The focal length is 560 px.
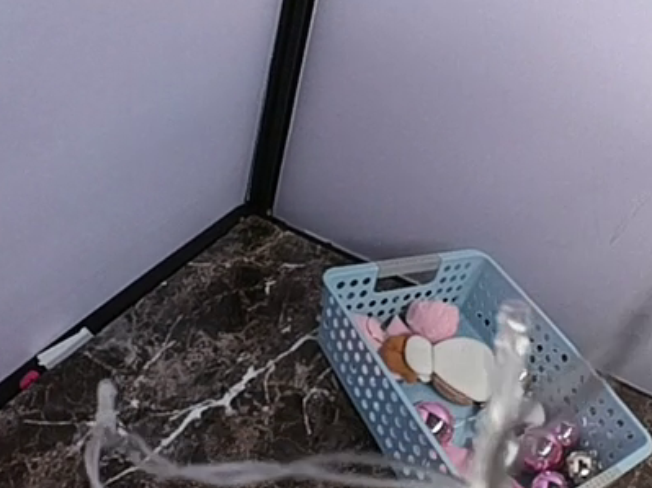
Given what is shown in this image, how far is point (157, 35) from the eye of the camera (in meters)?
0.470

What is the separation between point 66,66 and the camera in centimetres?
38.6

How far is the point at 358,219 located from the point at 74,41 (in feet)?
1.534

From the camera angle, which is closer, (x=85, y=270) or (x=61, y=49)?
(x=61, y=49)

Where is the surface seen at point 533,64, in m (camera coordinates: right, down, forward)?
(0.231, -0.198, 0.572)

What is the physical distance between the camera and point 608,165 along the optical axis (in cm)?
58.1

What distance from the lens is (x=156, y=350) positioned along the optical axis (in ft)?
1.676

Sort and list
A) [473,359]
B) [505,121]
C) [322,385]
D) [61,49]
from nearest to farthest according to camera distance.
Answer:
[61,49] → [322,385] → [473,359] → [505,121]

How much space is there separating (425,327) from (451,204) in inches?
7.48

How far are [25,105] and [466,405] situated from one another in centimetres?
47.4

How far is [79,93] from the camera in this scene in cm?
41.3

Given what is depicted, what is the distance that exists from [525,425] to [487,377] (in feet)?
0.240

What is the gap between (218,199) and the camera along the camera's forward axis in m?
0.716

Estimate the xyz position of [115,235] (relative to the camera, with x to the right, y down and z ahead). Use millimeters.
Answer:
(-212, -8, 539)

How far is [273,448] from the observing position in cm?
45.1

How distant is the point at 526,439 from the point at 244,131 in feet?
1.611

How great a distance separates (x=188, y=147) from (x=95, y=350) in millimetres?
242

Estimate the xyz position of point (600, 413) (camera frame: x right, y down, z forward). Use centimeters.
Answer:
(26.2, 16.0, 47.4)

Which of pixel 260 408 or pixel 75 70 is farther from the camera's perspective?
pixel 260 408

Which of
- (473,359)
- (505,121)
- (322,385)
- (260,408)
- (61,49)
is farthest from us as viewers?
(505,121)

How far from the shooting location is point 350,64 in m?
0.669

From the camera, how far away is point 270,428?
1.539 feet

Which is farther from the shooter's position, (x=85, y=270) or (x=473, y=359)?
(x=473, y=359)
